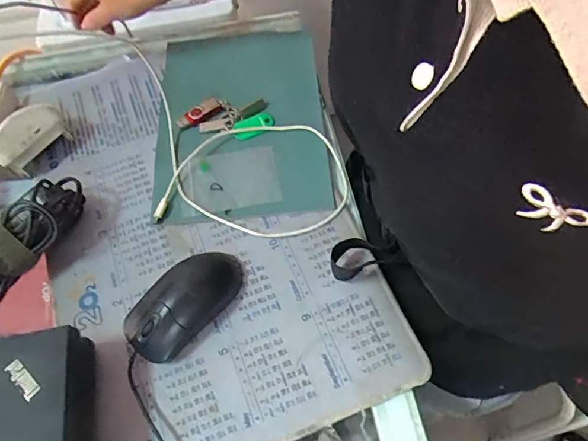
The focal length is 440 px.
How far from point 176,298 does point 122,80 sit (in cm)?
31.8

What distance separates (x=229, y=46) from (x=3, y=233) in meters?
0.34

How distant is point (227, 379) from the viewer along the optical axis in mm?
365

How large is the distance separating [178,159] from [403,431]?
34.5cm

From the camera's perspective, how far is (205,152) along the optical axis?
473 millimetres

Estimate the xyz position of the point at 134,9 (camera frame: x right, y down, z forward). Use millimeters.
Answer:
(-177, -234, 484)

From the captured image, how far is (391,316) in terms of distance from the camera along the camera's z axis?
0.38 m

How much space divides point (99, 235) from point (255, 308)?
179mm

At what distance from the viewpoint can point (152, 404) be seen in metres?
0.35

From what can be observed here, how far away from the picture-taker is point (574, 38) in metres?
0.14

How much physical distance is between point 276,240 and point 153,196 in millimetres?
142

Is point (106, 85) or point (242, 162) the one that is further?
point (106, 85)

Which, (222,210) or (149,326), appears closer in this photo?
(149,326)

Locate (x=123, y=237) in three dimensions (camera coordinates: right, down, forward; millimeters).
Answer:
(-170, 17, 435)

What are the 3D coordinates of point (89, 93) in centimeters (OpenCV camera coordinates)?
(-25.2, -15.6, 53.6)

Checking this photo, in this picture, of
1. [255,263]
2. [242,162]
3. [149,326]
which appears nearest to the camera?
[149,326]

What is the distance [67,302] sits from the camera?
39.8cm

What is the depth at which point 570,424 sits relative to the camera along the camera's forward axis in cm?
80.6

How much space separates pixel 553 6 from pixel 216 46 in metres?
0.48

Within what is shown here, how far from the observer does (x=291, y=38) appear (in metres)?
0.55

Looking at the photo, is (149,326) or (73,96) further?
(73,96)

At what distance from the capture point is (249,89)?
514 millimetres

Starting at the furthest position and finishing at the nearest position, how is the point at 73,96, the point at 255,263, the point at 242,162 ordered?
the point at 73,96 > the point at 242,162 > the point at 255,263
